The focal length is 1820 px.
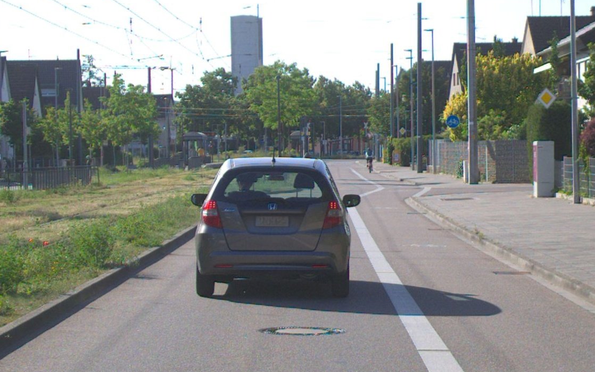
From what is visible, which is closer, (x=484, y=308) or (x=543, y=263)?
(x=484, y=308)

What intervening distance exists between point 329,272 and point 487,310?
5.44 feet

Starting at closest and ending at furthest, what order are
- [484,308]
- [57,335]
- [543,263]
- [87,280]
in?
[57,335] < [484,308] < [87,280] < [543,263]

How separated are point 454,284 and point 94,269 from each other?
444 centimetres

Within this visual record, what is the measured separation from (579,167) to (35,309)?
122 ft

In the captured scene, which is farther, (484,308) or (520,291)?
(520,291)

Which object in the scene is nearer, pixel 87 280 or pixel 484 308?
pixel 484 308

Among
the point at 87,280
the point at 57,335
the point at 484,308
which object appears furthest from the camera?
the point at 87,280

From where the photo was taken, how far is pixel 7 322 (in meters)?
15.5

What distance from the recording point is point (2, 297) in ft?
60.4

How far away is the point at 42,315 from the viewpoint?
53.7ft

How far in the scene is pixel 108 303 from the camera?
61.6ft

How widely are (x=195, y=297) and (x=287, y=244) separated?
162cm

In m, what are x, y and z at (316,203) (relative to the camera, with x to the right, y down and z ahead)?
(0.21, 0.19, 19.98)

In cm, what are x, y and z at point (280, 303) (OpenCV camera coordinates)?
(-18, 122, 1912)

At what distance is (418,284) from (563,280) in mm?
1890

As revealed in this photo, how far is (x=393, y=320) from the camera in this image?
56.2ft

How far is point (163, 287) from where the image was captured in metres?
21.4

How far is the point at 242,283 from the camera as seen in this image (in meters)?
19.3

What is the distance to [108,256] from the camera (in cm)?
2332

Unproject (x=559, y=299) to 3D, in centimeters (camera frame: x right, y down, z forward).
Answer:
(292, 125, 2023)

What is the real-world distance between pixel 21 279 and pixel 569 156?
1429 inches

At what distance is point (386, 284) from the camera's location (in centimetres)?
2196
